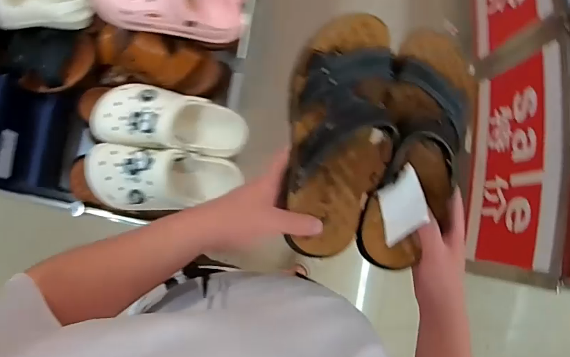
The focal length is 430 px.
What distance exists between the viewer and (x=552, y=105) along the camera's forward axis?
41.42 inches

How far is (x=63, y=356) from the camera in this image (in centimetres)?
18.9

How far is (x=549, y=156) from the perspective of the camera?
104.2 cm

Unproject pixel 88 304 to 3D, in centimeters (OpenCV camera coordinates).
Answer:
(-17.3, 11.5, 34.0)

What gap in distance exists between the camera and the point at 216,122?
0.69m

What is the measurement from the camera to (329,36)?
0.44 metres

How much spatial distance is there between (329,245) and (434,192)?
0.13 meters

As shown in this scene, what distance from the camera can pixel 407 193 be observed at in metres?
0.38

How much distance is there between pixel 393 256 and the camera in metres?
0.44

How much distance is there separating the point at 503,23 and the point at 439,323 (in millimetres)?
1317

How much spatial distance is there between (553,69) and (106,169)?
1.21 meters

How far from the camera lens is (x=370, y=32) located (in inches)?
17.63

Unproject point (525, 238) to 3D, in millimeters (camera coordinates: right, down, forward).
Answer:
(711, 184, 1104)

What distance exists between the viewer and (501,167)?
1299mm

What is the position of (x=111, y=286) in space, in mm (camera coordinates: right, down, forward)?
(-153, 98, 348)
